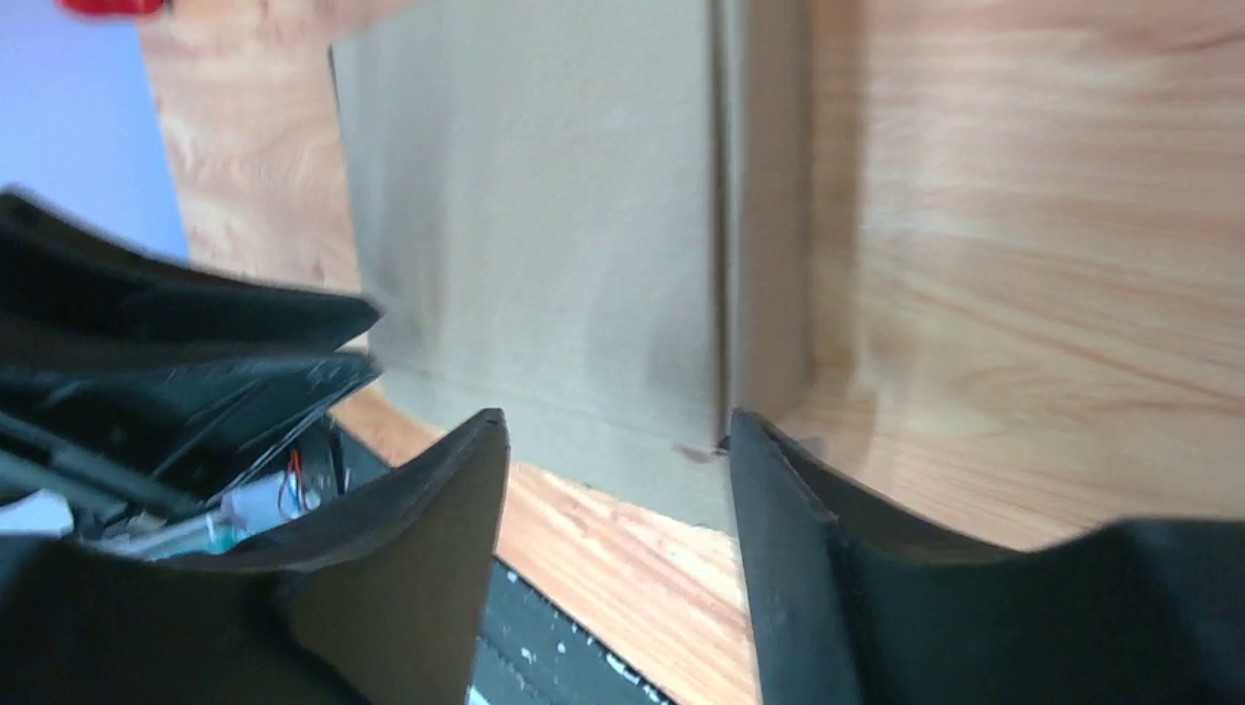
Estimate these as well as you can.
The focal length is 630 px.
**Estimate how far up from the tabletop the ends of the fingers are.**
approx. 63 millimeters

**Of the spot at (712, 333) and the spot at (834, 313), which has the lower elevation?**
the spot at (834, 313)

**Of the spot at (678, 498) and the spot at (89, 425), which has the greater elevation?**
the spot at (89, 425)

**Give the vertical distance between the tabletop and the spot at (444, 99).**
approx. 37 millimeters

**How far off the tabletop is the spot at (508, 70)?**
approx. 36 millimeters

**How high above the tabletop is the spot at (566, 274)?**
approx. 38 millimeters

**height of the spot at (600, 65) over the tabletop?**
approx. 34 millimeters

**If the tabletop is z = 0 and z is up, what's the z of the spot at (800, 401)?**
approx. 0 millimeters

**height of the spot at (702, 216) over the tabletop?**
approx. 34 millimeters

